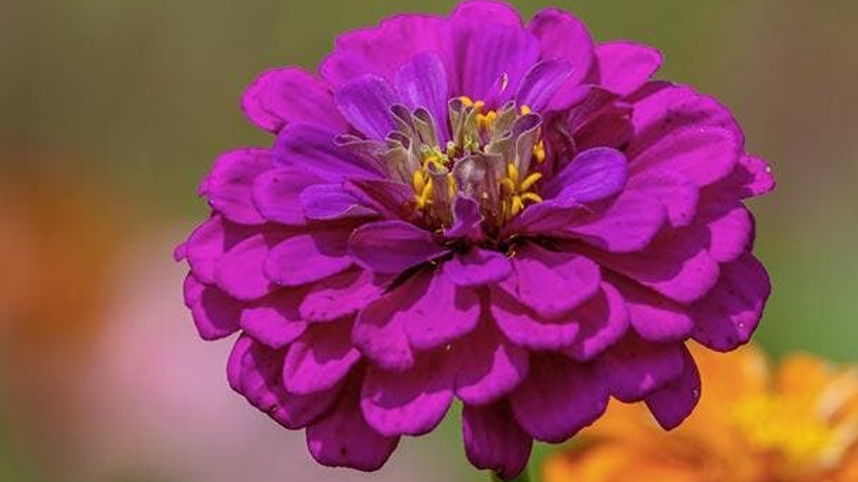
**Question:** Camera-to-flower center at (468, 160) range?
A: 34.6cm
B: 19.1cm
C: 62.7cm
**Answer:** A: 34.6cm

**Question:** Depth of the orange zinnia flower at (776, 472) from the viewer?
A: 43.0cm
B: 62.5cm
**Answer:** A: 43.0cm

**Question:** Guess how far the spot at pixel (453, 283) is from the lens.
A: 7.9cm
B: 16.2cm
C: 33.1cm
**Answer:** C: 33.1cm

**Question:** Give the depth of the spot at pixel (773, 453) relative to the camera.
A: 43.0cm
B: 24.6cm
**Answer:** A: 43.0cm

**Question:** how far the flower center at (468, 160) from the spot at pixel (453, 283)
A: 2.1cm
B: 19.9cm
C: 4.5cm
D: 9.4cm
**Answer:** A: 2.1cm

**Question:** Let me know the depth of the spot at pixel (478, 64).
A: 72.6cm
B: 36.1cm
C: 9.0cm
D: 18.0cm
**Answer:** B: 36.1cm

